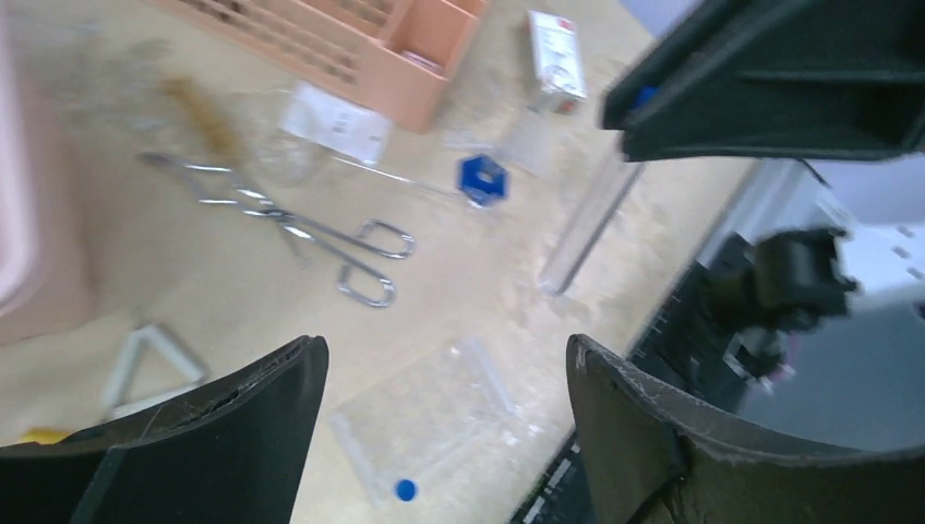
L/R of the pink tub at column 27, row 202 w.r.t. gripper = left
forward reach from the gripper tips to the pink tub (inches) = 3.8
